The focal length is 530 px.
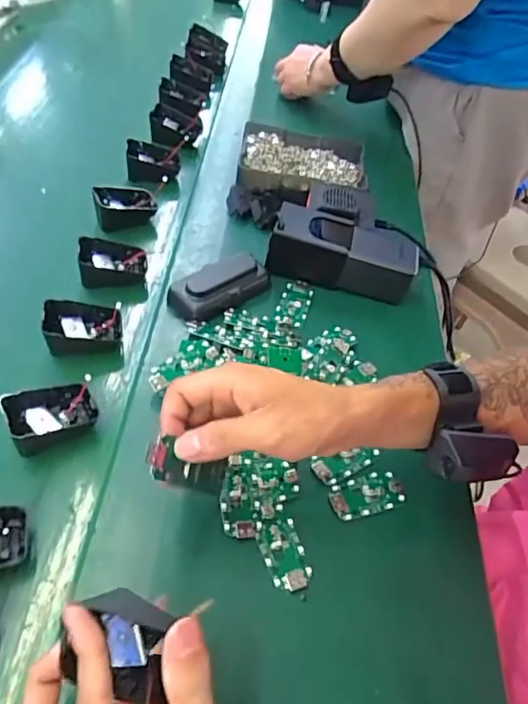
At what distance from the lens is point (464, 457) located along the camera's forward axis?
0.347m

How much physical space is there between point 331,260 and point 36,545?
14.68 inches

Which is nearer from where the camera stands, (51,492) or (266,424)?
(266,424)

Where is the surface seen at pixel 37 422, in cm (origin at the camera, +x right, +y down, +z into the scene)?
(-18.0, 5.6, 41.9)

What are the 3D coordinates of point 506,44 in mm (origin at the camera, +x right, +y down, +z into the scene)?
(310, -393, 673)

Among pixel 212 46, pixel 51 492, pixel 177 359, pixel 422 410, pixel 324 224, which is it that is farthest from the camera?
pixel 212 46

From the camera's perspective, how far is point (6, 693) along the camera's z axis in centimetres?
32.5

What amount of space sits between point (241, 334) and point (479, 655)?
0.320 m

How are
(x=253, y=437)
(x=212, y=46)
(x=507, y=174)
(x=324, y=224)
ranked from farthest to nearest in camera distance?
(x=212, y=46), (x=507, y=174), (x=324, y=224), (x=253, y=437)

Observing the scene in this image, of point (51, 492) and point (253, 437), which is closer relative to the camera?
point (253, 437)

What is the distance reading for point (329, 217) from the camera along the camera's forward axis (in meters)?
0.572

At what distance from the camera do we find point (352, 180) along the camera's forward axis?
0.669m

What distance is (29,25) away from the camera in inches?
40.82

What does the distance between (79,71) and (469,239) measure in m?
0.963

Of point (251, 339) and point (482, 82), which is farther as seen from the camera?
point (482, 82)

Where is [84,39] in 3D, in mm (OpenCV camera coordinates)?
(-405, -705, 1187)

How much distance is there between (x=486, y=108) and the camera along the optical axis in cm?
71.5

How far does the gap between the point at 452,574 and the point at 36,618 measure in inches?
11.89

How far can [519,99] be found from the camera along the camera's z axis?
2.355ft

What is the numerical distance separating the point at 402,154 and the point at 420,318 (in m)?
0.397

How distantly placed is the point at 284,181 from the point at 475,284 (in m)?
0.543

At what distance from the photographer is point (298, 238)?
0.542 metres

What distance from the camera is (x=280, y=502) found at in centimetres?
41.4
